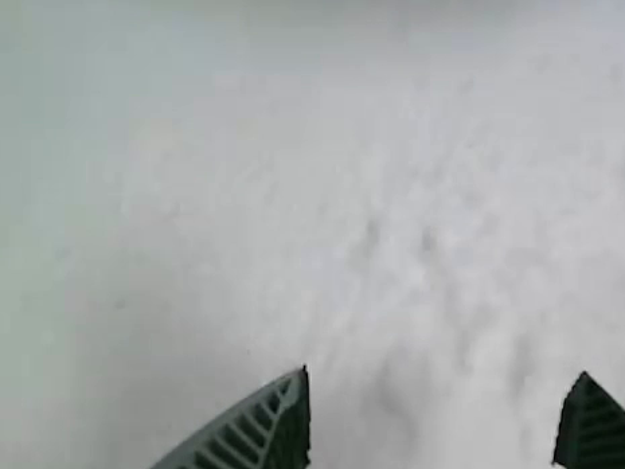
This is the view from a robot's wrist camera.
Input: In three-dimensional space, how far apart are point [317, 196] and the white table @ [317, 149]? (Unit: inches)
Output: 0.7 inches.
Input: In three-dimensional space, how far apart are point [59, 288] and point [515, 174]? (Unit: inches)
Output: 5.8 inches.
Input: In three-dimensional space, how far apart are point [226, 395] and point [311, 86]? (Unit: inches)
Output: 4.4 inches.
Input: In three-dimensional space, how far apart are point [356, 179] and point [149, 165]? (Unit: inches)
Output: 2.8 inches.
